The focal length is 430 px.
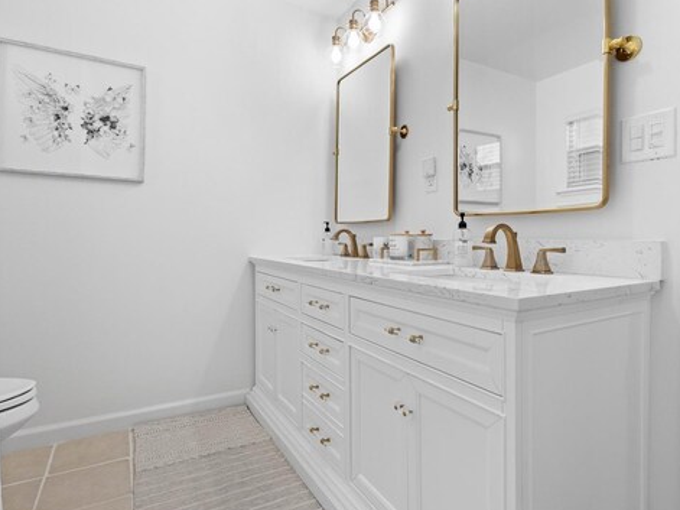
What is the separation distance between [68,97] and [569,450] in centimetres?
244

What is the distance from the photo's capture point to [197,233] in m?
2.40

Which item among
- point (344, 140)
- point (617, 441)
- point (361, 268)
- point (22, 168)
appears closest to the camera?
point (617, 441)

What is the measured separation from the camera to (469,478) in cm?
101

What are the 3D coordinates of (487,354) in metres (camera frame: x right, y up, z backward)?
(0.33, -0.22, -0.95)

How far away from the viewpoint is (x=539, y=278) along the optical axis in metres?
1.31

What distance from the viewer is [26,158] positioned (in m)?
2.02

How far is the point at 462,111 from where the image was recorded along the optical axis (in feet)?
5.78

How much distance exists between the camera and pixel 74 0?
2087 millimetres

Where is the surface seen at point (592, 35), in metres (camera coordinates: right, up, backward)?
(0.77, 0.67, -1.27)

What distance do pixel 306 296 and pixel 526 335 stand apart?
105 cm

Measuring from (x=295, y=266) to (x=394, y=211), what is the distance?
664 millimetres

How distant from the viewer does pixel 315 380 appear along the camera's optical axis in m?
1.72

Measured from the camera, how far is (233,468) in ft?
6.12

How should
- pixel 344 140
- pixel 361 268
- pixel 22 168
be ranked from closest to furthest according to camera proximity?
pixel 361 268, pixel 22 168, pixel 344 140

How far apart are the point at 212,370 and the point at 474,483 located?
180 centimetres

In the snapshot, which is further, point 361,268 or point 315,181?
point 315,181

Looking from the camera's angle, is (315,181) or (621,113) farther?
(315,181)

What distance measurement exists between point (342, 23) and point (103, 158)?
63.8 inches

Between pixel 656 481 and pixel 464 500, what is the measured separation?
2.03 ft

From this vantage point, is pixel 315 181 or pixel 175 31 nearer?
pixel 175 31

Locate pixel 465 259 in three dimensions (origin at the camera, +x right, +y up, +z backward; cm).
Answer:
(48, -1, -163)

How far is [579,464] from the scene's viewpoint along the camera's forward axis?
1011mm
